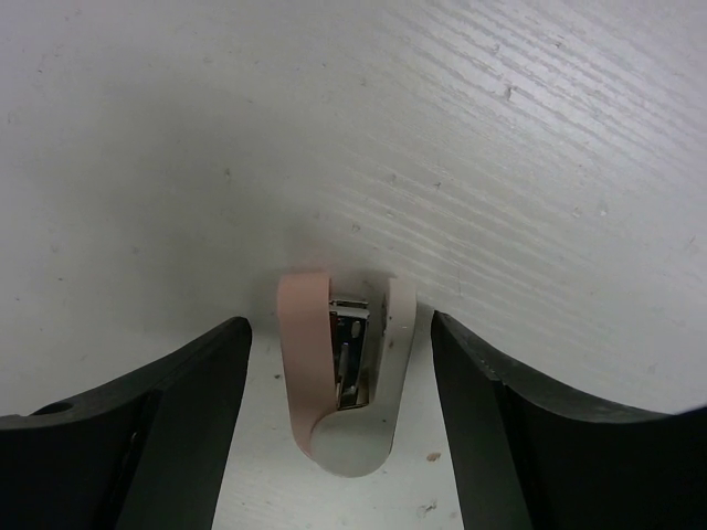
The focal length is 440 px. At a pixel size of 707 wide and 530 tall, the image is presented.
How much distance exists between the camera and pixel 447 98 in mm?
129

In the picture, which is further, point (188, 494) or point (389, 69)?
point (389, 69)

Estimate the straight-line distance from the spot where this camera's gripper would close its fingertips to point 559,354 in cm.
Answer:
8.1

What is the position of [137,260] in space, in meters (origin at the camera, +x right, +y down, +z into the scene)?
(-0.072, -0.003, 0.143)

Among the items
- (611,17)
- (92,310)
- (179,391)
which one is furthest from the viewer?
(92,310)

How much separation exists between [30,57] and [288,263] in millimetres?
94

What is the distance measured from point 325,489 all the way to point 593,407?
137 millimetres

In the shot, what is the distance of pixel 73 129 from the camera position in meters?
0.13

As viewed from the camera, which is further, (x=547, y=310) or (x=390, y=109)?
(x=547, y=310)

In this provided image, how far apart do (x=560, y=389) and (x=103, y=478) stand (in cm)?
7.9

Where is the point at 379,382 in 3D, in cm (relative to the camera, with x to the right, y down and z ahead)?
(0.7, 3.5, 13.2)

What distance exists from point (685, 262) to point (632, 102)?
5.9cm

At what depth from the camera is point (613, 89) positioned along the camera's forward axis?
0.13 meters

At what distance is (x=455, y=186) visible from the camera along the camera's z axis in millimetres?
137

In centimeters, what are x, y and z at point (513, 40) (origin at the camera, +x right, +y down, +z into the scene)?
(4.5, -6.5, 12.4)

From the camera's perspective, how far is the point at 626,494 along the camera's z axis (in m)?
0.05

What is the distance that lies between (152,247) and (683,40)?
17.2 centimetres

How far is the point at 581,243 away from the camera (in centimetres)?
14.4

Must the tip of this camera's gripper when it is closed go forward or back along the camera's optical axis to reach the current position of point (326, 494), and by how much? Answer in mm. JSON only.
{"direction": "forward", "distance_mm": 29}

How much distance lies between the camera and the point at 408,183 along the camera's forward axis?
137 mm

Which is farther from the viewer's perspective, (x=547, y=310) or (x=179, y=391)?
(x=547, y=310)

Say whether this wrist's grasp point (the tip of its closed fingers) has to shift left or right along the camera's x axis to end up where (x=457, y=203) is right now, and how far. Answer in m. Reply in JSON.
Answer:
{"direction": "right", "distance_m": 0.038}

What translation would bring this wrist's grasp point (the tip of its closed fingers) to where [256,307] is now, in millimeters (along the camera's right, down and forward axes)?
(-29, -6, 0)

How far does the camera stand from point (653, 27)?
0.405ft

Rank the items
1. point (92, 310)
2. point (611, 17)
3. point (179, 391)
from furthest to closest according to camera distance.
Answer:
point (92, 310) → point (611, 17) → point (179, 391)

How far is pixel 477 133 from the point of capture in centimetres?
13.2

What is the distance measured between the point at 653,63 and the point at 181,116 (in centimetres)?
14.0
